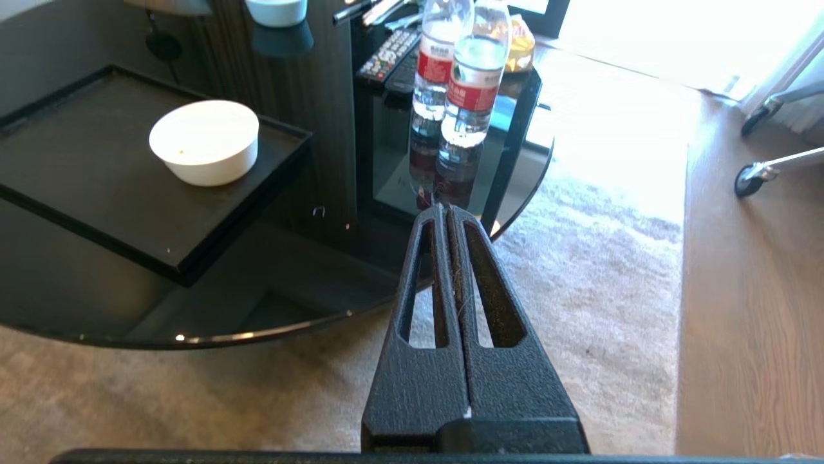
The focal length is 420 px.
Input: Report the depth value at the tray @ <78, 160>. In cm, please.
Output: approximately 49.5 cm
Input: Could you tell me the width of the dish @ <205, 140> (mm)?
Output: approximately 119 mm
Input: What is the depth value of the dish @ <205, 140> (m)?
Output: approximately 0.501 m
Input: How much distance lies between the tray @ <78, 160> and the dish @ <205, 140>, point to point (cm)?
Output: approximately 15.2 cm
